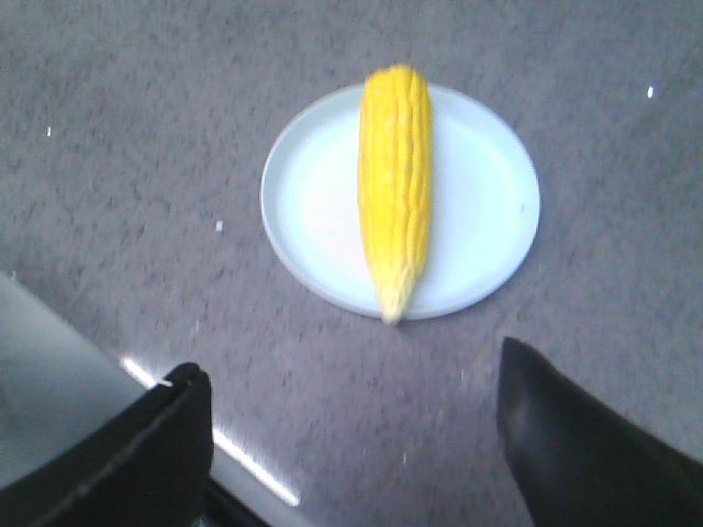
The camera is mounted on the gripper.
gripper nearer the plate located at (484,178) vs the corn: corn
